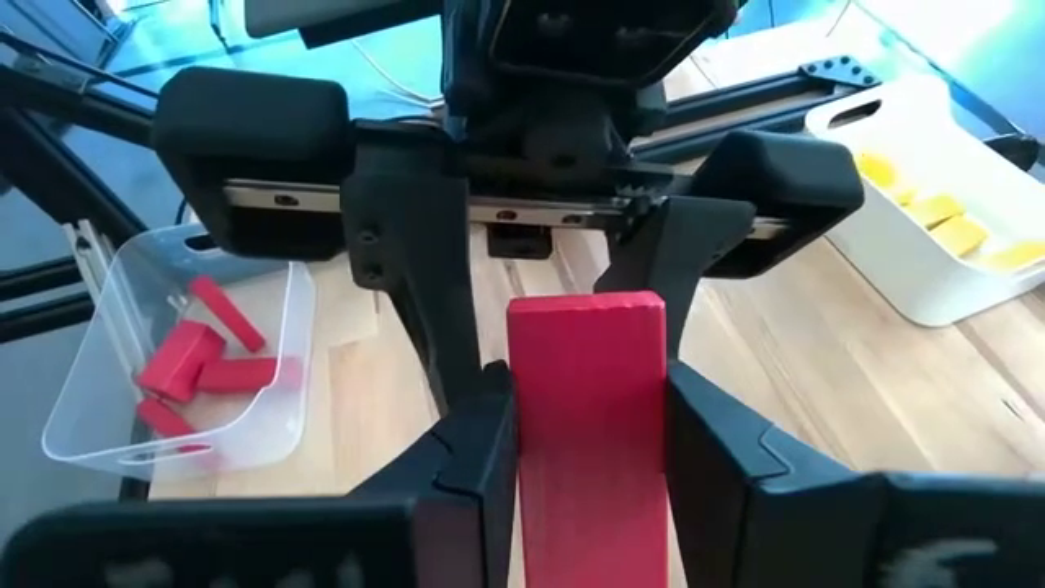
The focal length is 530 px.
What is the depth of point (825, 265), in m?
0.456
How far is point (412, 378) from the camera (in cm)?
42.8
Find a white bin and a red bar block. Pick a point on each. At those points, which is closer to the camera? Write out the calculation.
White bin: at (249, 425), depth ≈ 34.7 cm
Red bar block: at (193, 343), depth ≈ 42.6 cm
Depths: 34.7 < 42.6
Closer: white bin
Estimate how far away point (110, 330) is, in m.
0.402
